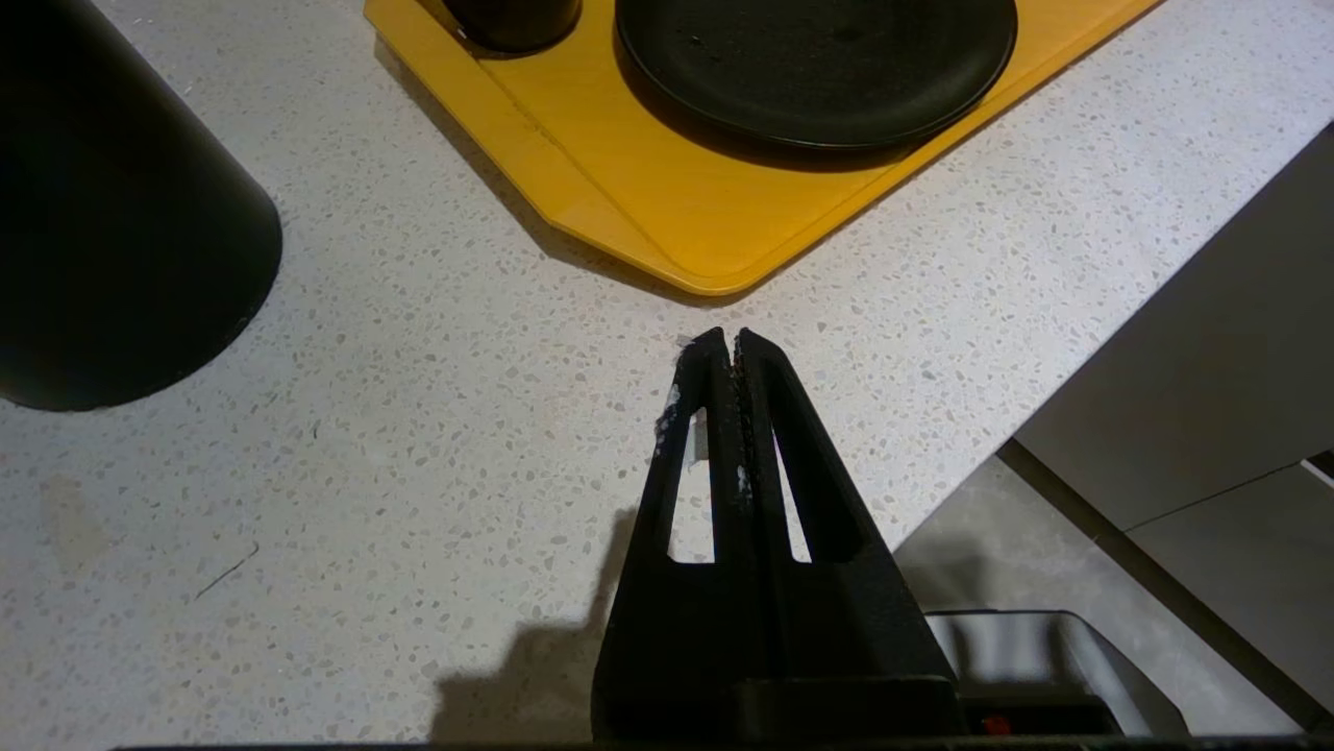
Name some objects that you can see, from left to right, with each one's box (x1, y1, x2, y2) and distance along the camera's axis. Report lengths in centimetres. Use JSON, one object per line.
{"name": "black cylindrical container", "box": [0, 0, 281, 410], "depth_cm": 24.2}
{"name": "yellow tray", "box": [364, 0, 1159, 295], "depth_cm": 33.2}
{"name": "black plate", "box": [616, 0, 1018, 149], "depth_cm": 33.7}

